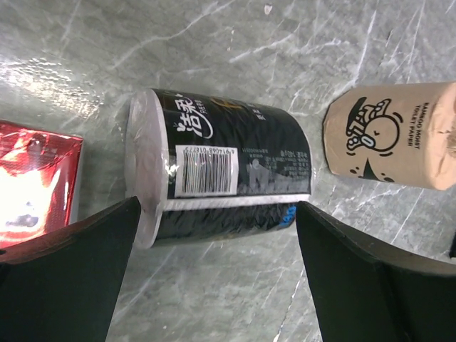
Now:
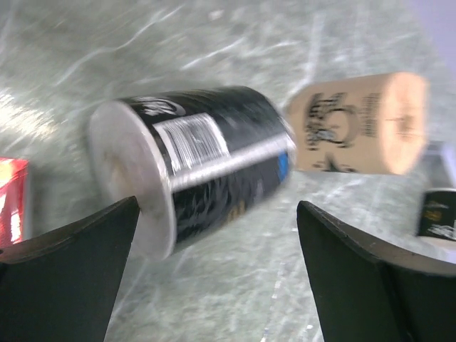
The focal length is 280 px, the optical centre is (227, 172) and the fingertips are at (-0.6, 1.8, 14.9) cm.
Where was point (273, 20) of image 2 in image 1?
[325, 18]
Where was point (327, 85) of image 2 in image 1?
[374, 89]
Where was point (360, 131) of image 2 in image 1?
[403, 141]
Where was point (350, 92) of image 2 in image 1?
[398, 100]
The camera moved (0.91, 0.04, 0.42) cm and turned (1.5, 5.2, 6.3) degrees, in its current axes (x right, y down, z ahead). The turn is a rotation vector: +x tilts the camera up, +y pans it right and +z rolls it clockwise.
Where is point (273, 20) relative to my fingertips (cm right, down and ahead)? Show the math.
Match in image 1: (325, 18)
Lens distortion: small
Corrected for the turn = (325, 18) rotated by (-1.5, -5.2, -6.3) degrees = (280, 23)
Shift in x = 280 - 273 = 7 px, too small to triangulate
Estimated depth ≈ 31.3 cm
Right of the camera ≈ 5.2 cm
Down from the camera ≈ -17.2 cm
Offset = (right, down, depth) - fingertips = (5.2, -17.2, 31.3) - (-0.6, 1.8, 14.9) = (5.8, -19.0, 16.4) cm
If I closed now, would that point be between the fingertips? no
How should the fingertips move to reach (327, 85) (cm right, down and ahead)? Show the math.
Match in image 1: (374, 89)
Lens distortion: small
Corrected for the turn = (374, 89) rotated by (-1.5, -5.2, -6.3) degrees = (333, 87)
Shift in x = 333 - 327 = 6 px, too small to triangulate
Estimated depth ≈ 30.3 cm
Right of the camera ≈ 11.0 cm
Down from the camera ≈ -9.6 cm
Offset = (right, down, depth) - fingertips = (11.0, -9.6, 30.3) - (-0.6, 1.8, 14.9) = (11.6, -11.4, 15.4) cm
If I closed now, would that point be between the fingertips? no
